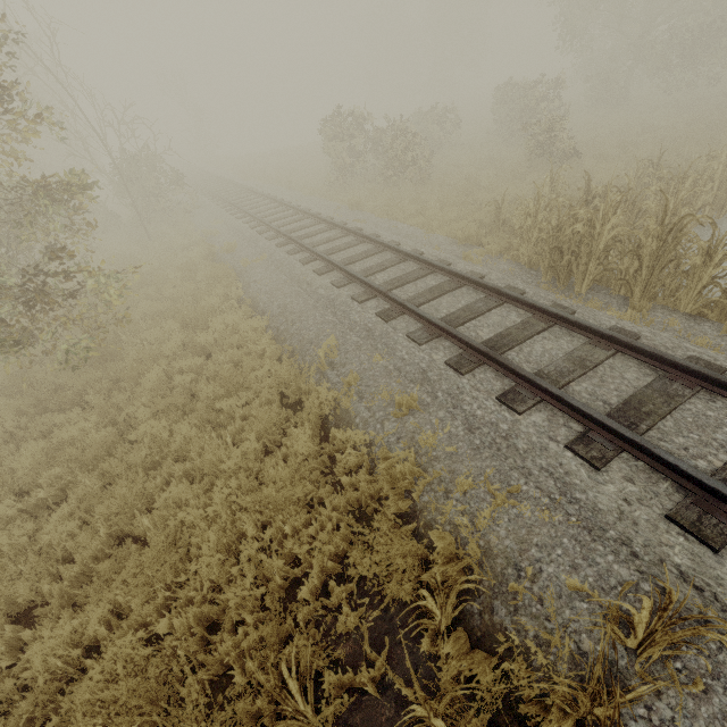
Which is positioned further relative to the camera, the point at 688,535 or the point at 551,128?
the point at 551,128

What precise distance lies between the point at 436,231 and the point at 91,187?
345 inches

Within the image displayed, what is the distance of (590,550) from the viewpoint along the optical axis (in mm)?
3420

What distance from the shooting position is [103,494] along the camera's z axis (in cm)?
541

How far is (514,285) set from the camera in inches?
285

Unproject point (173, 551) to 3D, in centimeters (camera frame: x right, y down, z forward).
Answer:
(-219, 216, 418)

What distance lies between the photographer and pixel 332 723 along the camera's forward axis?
10.5ft

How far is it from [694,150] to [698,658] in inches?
705

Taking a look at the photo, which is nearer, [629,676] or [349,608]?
[629,676]

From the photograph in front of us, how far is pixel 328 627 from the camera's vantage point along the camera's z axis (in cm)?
376

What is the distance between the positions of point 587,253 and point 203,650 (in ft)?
26.7

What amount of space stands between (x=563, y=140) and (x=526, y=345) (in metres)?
14.2

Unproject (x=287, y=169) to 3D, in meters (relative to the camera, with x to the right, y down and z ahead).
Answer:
(-5.30, -13.58, 25.48)

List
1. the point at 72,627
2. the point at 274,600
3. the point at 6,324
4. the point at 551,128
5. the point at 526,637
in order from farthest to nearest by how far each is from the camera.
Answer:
the point at 551,128, the point at 6,324, the point at 72,627, the point at 274,600, the point at 526,637

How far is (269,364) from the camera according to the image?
7.03m

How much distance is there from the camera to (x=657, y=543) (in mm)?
3264

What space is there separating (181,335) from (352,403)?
4.77 m

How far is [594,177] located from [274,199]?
508 inches

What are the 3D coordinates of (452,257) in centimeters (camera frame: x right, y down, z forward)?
(218, -260, 891)

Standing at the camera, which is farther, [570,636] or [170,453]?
[170,453]

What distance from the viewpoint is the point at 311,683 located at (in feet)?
10.2

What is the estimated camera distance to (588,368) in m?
5.00

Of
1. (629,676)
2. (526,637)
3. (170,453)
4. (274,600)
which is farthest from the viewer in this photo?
(170,453)
